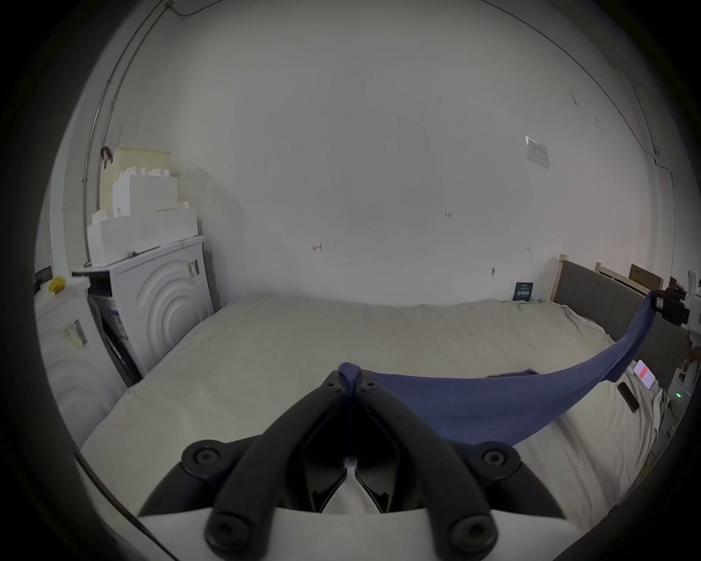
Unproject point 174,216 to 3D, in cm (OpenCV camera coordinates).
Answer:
(-80.2, -29.4, 68.7)

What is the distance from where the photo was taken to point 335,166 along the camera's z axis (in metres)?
0.853

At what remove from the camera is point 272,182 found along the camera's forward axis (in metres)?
0.876

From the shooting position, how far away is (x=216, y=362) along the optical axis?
1.674 feet

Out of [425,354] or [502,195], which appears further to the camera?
[502,195]

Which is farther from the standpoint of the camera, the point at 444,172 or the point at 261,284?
the point at 261,284

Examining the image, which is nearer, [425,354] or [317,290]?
[425,354]

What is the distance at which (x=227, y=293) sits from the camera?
1.059m

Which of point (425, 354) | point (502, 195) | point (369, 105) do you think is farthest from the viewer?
point (502, 195)

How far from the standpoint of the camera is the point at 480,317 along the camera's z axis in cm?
84.6

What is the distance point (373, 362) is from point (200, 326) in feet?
2.245

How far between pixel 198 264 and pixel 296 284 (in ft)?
1.697

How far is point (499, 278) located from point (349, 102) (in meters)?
1.243

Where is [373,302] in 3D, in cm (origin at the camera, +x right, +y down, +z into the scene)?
(11.4, 10.9, 106.0)

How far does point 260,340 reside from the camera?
25.58 inches

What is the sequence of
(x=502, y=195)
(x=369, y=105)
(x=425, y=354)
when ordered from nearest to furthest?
(x=425, y=354) → (x=369, y=105) → (x=502, y=195)

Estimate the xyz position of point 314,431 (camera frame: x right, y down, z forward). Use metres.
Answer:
(-0.013, 0.054, 0.061)

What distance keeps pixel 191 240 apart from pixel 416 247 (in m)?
1.081

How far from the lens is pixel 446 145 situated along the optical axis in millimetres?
802

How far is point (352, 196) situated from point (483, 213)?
68.3 centimetres

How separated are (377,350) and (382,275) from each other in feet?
1.498

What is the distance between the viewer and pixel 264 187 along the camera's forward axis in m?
0.882

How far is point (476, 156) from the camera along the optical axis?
81.0cm
